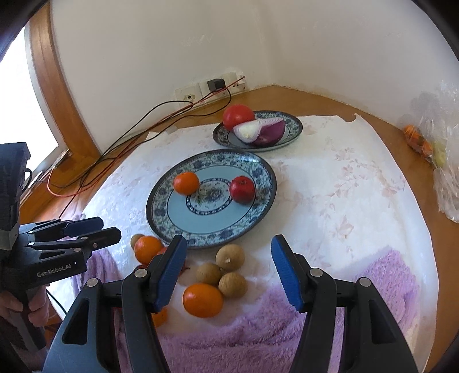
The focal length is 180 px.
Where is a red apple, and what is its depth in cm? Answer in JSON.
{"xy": [241, 187], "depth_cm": 19.7}
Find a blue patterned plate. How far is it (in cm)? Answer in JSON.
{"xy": [208, 218], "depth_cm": 20.8}
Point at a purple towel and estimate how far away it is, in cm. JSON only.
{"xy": [260, 341], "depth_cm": 9.5}
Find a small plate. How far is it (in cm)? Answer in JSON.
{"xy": [223, 137], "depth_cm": 33.8}
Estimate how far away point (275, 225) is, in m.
0.186
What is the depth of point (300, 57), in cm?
44.3
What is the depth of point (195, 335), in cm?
10.4
